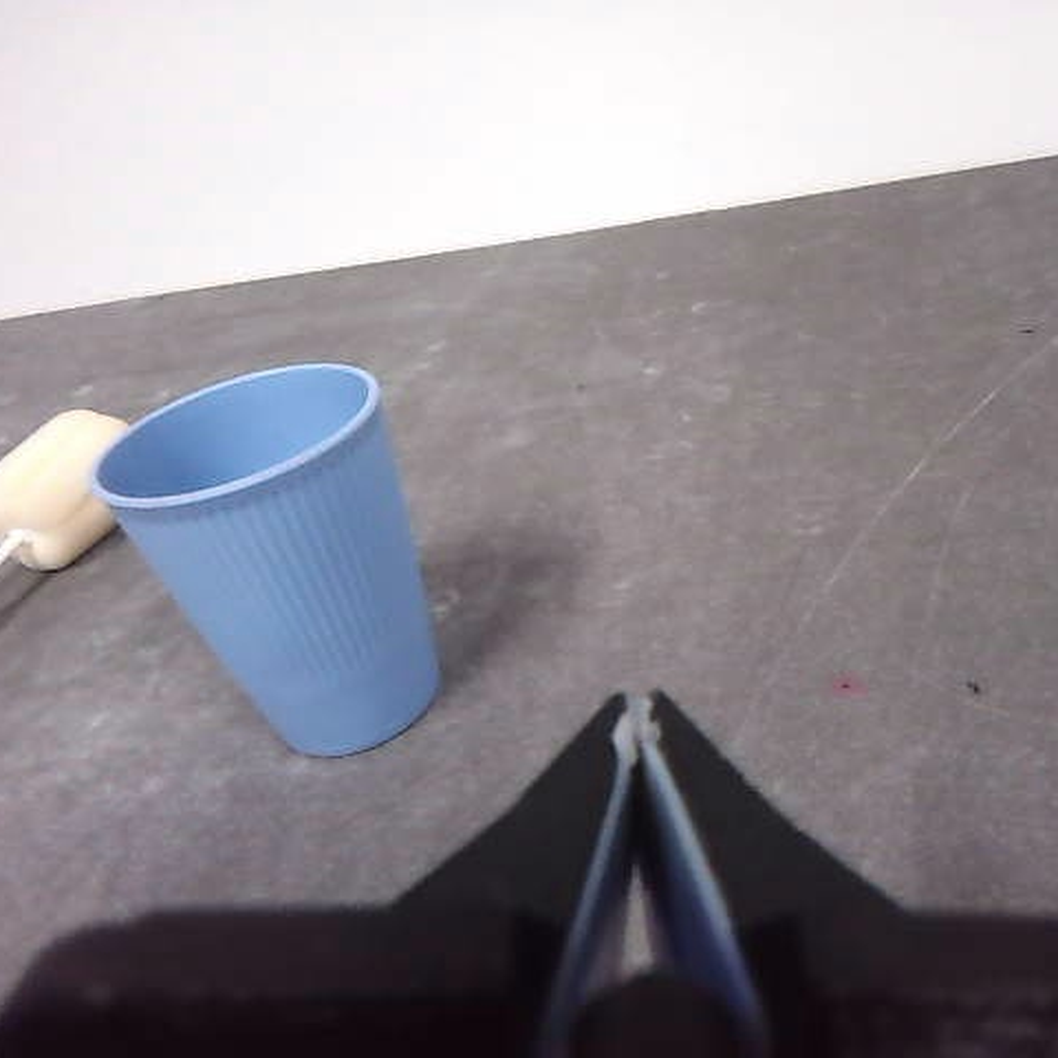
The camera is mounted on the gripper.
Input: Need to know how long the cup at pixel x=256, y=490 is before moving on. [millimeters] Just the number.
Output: 121
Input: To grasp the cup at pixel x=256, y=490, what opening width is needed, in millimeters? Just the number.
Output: 71
